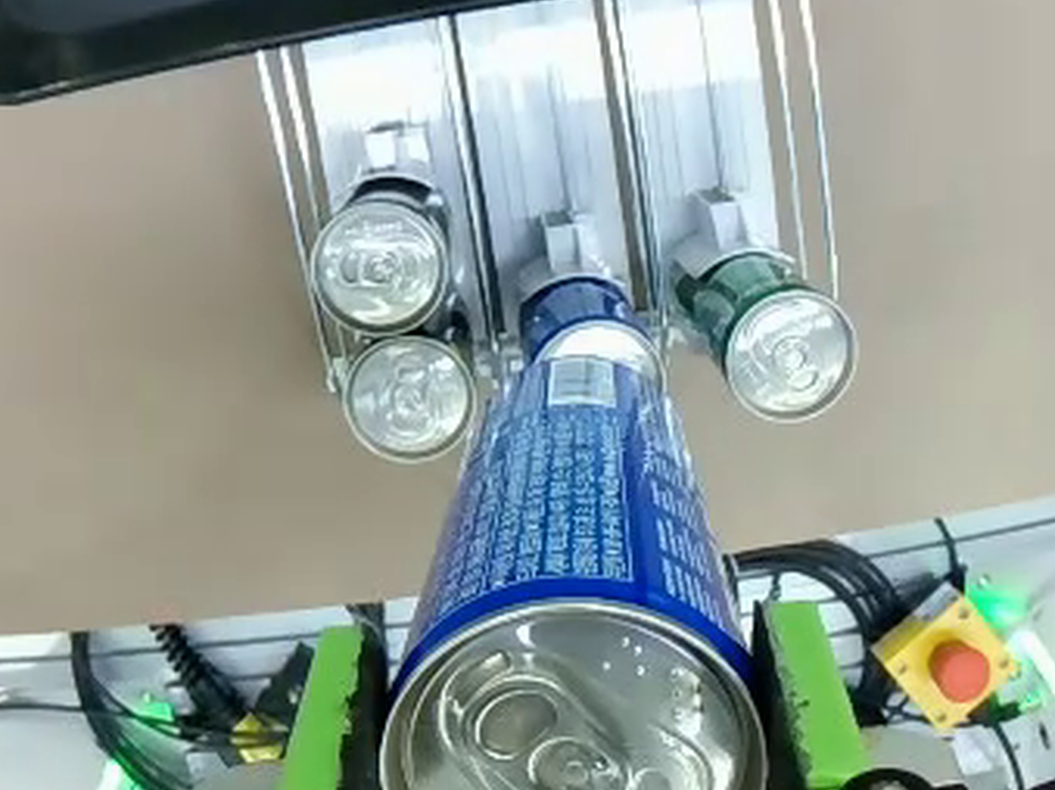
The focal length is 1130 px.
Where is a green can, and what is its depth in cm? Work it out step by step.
Location: (779, 337)
Opposite edges: (716, 360), (819, 297)
Apparent size = √((819 − 716)² + (360 − 297)²) = 121 px
True size ≈ 4.6 cm
Distance = focal length × true size / apparent size = 1130 × 4.6 / 121 = 43.0 cm
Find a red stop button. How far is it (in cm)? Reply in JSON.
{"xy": [960, 667], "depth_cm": 68.3}
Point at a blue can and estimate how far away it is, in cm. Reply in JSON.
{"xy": [571, 744], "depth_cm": 13.2}
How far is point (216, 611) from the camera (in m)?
0.60
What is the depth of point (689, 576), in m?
0.14
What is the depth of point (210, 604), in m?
0.60
